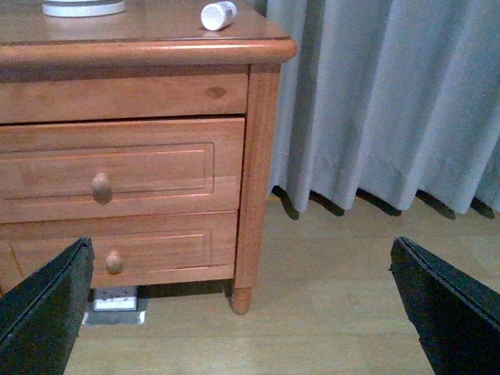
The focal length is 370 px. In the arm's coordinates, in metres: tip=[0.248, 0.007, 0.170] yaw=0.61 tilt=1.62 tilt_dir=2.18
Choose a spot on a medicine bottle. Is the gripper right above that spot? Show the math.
Medicine bottle: pixel (218, 16)
Going straight down, the gripper lands: below the picture
Offset right in the picture ≈ 0.003 m
Offset up in the picture ≈ 0.383 m
Picture right, in the arm's axes = (cos(yaw), sin(yaw)) = (cos(0.61), sin(0.61)) = (0.820, 0.573)
Picture up, in the arm's axes = (-sin(yaw), cos(yaw)) = (-0.573, 0.820)
Move = offset right × picture right + offset up × picture up = 0.003 × (0.820, 0.573) + 0.383 × (-0.573, 0.820) = (-0.217, 0.316) m
New position = tip + move = (0.248, 0.007) + (-0.217, 0.316) = (0.031, 0.323) m
Length of the move = √((-0.217)² + 0.316²) = 0.383 m
Lined up (within 0.02 m)? 0.383 ≥ 0.02, so no
